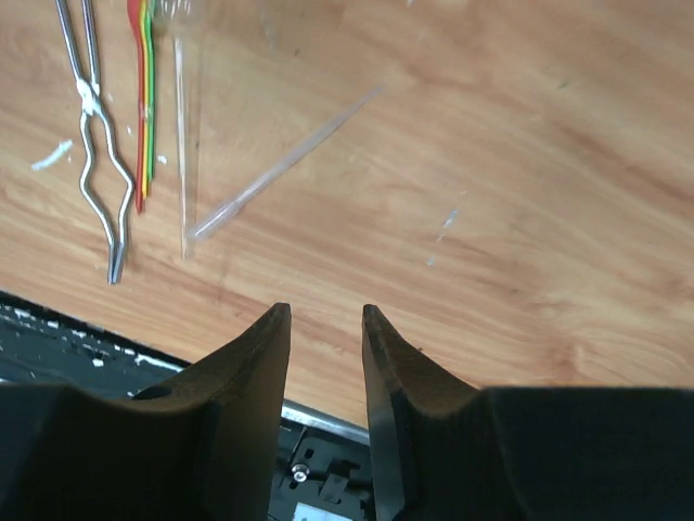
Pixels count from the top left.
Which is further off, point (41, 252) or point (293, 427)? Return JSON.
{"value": "point (293, 427)"}
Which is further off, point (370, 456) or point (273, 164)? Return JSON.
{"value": "point (273, 164)"}
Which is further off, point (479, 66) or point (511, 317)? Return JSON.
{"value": "point (511, 317)"}
